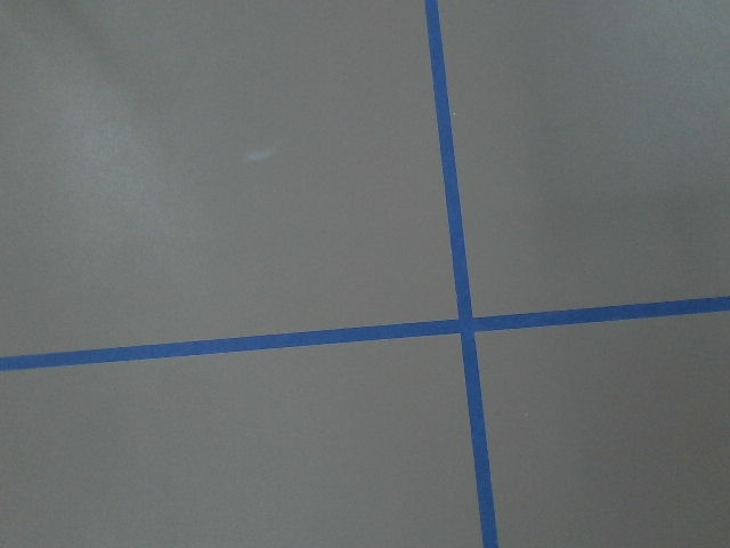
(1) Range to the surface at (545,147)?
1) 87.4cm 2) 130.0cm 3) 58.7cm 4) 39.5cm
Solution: 4
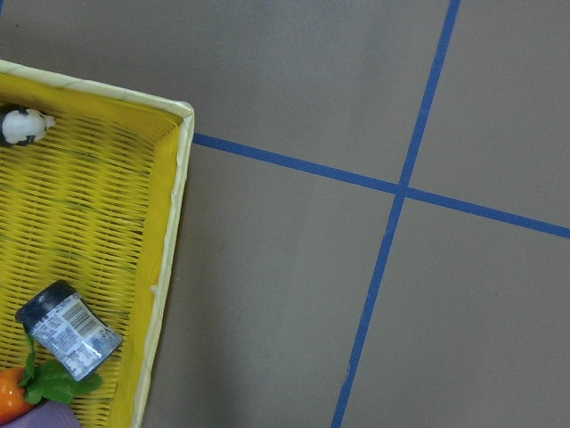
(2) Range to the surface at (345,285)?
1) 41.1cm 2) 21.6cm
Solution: 1
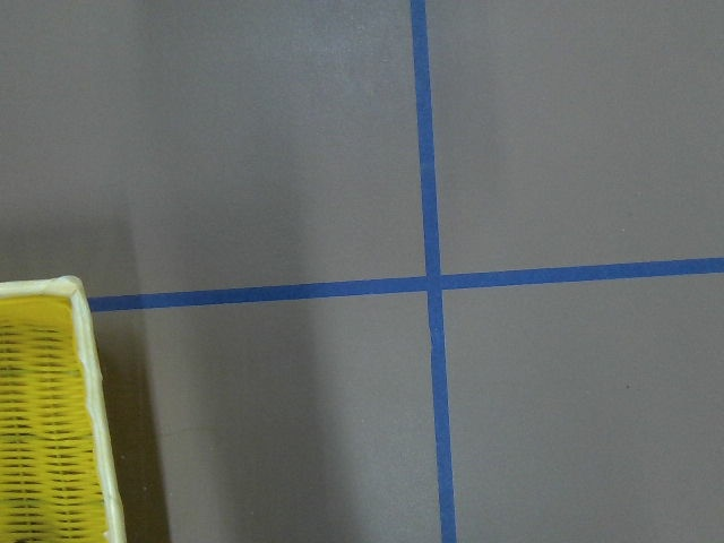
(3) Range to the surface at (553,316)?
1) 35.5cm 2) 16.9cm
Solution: 1
